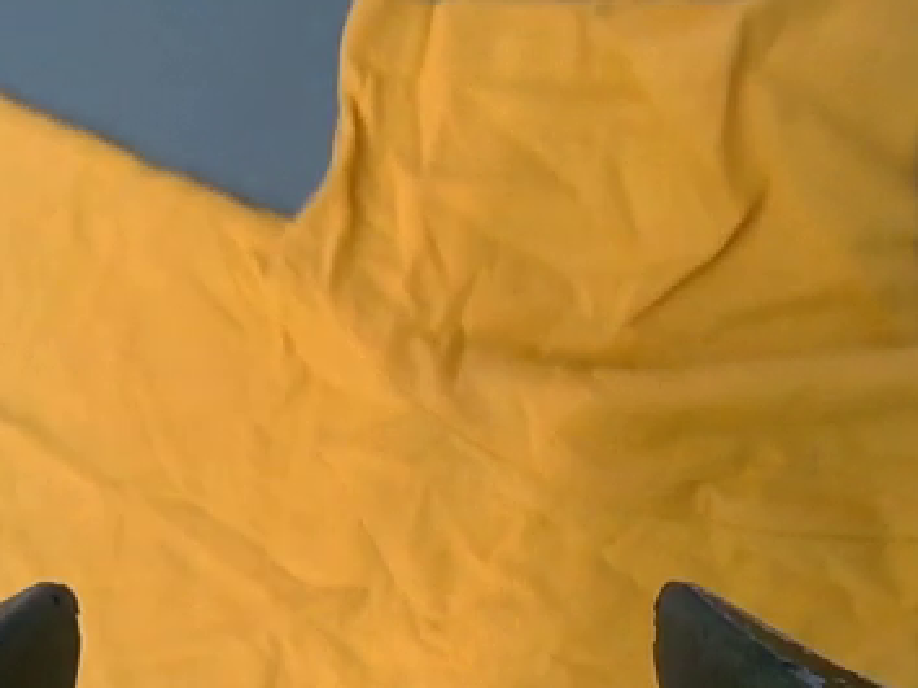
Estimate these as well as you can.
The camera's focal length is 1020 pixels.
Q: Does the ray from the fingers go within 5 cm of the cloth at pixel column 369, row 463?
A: No.
